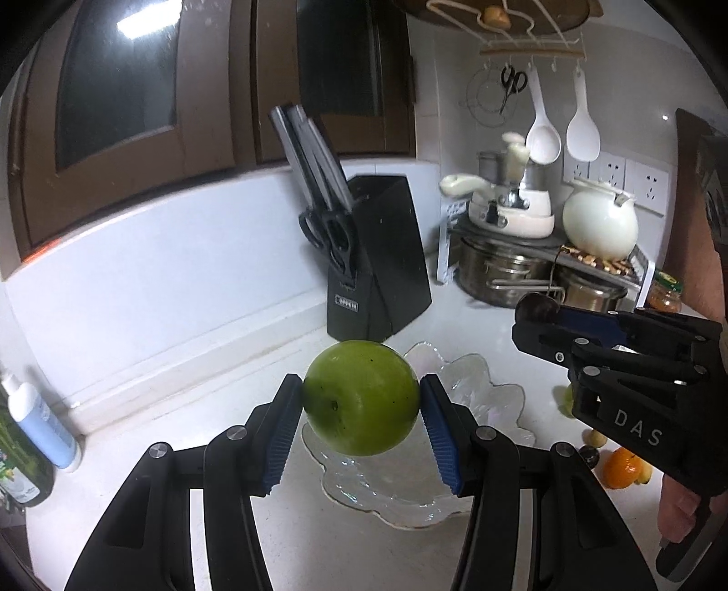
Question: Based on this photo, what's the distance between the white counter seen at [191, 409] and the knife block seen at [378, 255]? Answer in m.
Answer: Straight line: 0.311 m.

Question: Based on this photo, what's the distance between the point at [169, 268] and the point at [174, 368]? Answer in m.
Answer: Straight line: 0.134 m.

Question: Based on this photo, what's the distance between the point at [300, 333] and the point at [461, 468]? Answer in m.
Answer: Straight line: 0.384 m.

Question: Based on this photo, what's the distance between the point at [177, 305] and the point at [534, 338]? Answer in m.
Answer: Straight line: 0.370 m.

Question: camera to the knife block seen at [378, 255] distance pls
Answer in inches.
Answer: Estimated at 13.0 in.

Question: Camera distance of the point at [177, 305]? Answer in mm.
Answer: I'd say 302 mm.

